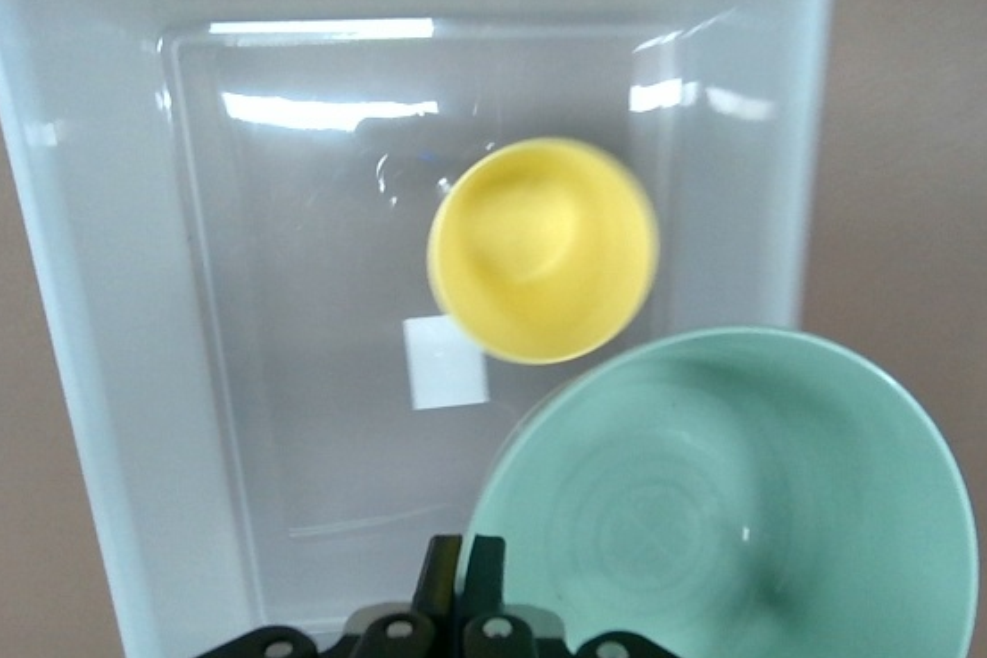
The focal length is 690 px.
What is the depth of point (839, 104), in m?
0.317
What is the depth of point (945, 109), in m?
0.322
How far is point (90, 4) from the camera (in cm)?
22.2
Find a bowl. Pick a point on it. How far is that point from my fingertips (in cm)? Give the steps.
Where the fingertips would meet: pixel (465, 600), depth ≈ 16.4 cm
Bowl: pixel (736, 496), depth ≈ 20.7 cm
Forward = object depth - fingertip depth = 20.7 - 16.4 = 4.3 cm
Right of the fingertips ≈ 7.8 cm
Down from the fingertips ≈ -1.5 cm
Total distance = sqrt(forward^2 + right^2 + down^2) = sqrt(4.3^2 + 7.8^2 + (-1.5)^2) = 9.0 cm
